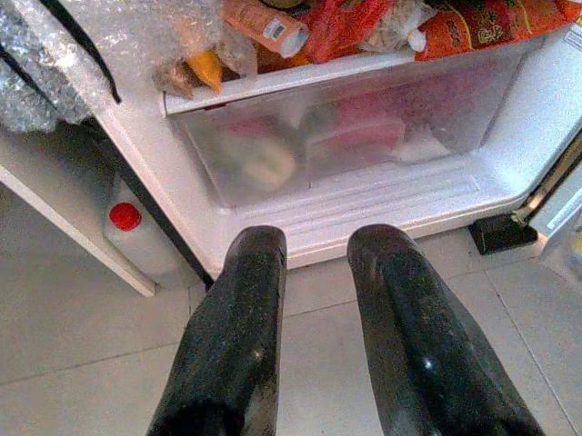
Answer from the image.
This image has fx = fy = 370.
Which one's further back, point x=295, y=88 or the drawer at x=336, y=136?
The drawer at x=336, y=136

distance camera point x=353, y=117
56.0cm

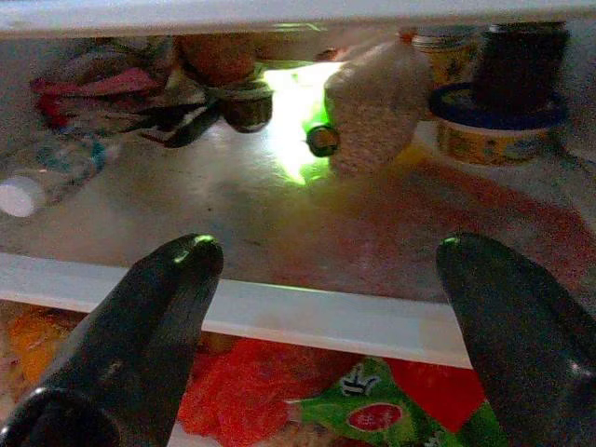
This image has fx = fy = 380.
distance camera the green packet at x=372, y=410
25.9cm

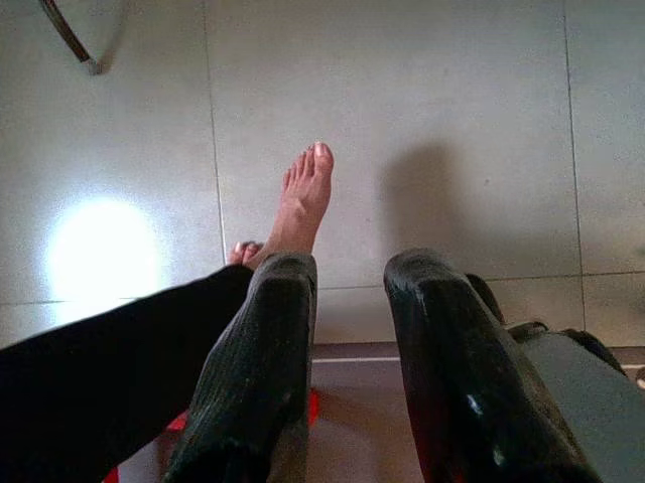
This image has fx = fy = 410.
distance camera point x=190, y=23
71.3cm

